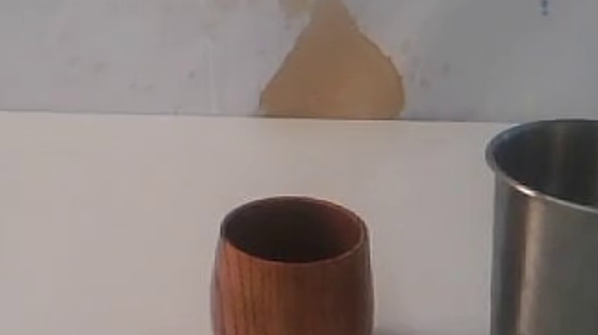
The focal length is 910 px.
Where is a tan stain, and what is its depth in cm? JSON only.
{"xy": [334, 69], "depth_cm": 68.2}
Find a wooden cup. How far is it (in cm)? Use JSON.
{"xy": [295, 297], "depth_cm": 39.5}
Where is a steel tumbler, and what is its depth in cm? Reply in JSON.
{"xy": [595, 285], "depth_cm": 34.5}
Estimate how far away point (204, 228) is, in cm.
56.7
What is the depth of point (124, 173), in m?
0.637
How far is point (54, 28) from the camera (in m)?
0.698
